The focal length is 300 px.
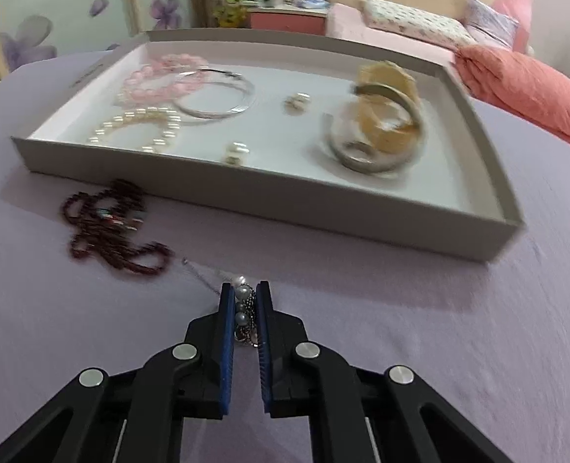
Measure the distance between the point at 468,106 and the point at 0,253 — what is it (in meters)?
0.35

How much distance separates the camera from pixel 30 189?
0.16 metres

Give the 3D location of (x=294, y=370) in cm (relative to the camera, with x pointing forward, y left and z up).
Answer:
(7.6, -0.3, -3.7)

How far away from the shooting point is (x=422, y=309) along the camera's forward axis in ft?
0.44

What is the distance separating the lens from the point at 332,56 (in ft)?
0.85

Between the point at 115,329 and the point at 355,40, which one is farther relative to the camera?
the point at 355,40

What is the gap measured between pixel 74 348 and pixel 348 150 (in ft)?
0.64

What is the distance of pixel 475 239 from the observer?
137 millimetres

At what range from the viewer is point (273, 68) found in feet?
0.86

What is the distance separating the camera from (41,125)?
6.56 inches

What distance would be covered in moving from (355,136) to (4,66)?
94.7cm

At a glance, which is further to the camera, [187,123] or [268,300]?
[187,123]

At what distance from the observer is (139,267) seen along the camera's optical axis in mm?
132

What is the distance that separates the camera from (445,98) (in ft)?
0.77

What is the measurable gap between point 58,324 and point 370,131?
21.4 cm

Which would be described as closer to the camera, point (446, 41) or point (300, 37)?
point (300, 37)

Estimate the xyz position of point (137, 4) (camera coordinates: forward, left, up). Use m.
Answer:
(0.996, 0.654, 1.063)
